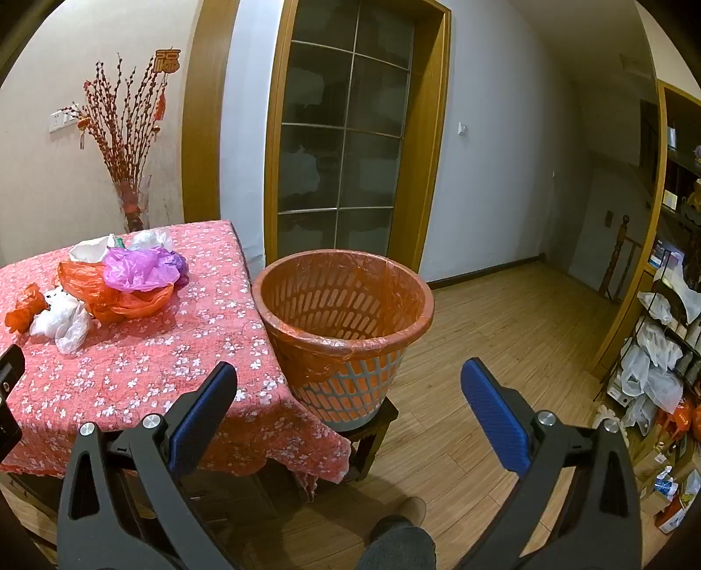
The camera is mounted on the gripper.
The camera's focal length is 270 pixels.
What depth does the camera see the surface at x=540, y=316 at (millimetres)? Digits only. 1717
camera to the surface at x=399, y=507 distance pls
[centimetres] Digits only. 63
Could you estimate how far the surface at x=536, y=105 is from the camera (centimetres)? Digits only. 160
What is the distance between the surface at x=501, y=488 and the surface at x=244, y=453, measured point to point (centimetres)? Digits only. 98
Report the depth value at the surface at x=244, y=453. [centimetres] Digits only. 19
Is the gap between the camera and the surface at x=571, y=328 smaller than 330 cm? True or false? True.
